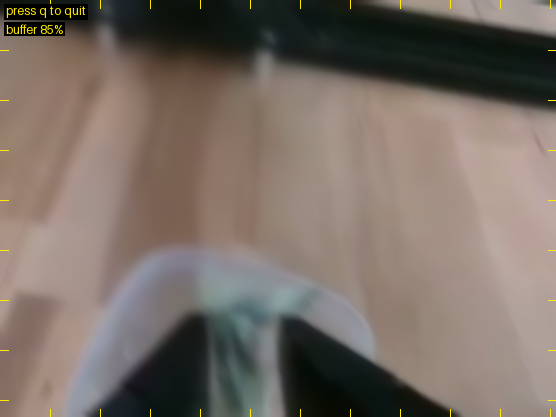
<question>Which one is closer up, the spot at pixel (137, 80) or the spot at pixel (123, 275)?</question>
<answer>The spot at pixel (123, 275) is nearer.</answer>
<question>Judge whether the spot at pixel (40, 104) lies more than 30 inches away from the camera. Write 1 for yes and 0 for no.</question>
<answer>0</answer>
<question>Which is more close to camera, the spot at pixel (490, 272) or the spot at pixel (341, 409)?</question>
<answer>The spot at pixel (341, 409) is closest.</answer>
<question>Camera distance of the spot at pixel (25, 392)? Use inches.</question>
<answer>About 7.2 inches.</answer>
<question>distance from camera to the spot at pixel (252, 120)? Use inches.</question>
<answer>I'd say 13.0 inches.</answer>
